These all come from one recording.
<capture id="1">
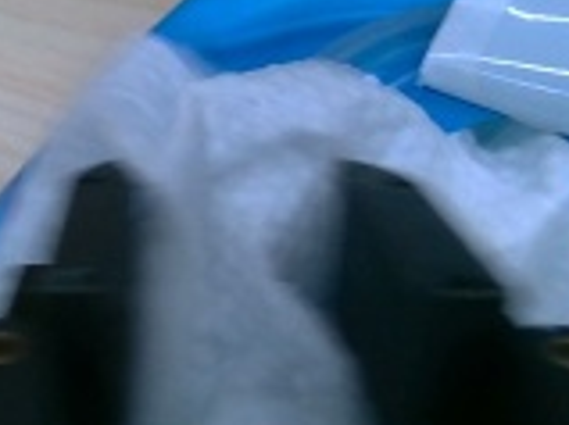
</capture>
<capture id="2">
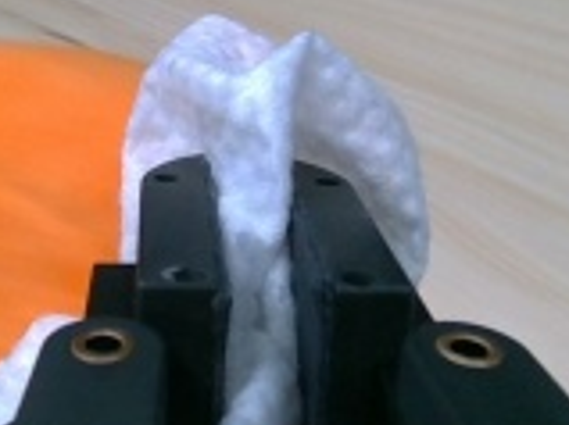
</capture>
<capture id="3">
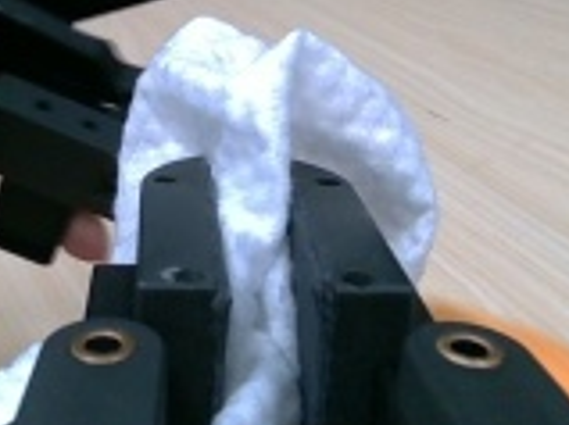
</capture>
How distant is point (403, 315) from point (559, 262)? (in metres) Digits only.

0.265

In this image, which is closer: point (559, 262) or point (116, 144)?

point (116, 144)

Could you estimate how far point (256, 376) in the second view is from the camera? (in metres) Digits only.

0.085

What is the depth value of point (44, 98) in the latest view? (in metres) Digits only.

0.159

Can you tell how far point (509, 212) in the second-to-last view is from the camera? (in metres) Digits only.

0.242

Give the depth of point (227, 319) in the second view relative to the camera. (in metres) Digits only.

0.080

